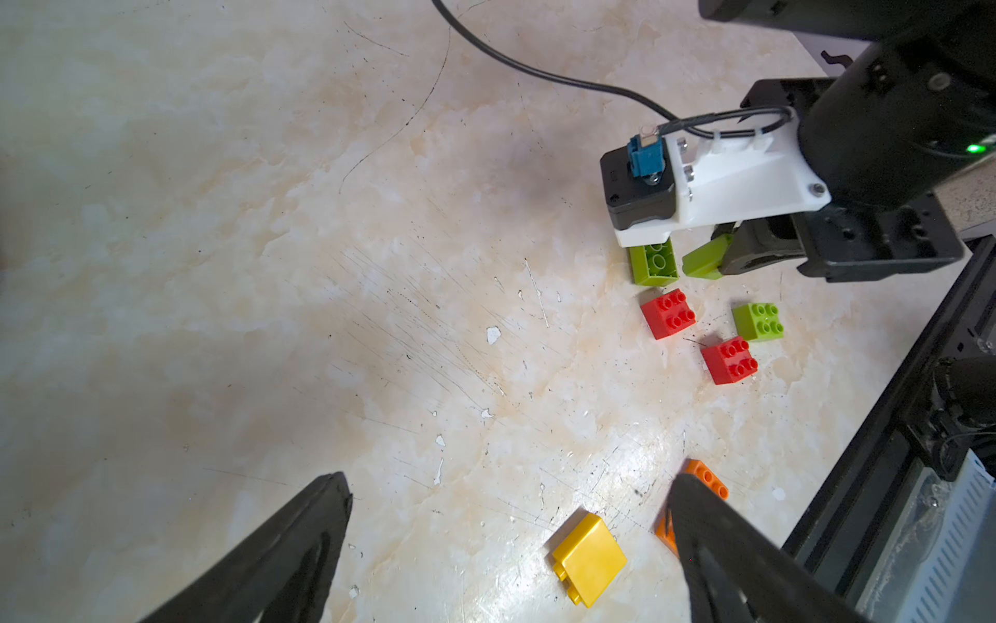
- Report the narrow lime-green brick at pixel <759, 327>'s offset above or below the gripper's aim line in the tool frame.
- The gripper should go 7.7 cm down.
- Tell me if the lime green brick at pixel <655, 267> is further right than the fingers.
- Yes.
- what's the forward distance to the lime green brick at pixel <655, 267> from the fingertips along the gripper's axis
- 22.2 cm along the approach axis.
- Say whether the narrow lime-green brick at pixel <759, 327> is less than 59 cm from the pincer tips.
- Yes.
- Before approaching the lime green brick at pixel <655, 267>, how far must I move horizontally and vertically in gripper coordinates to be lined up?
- Go 13.5 cm right and 2.7 cm down.
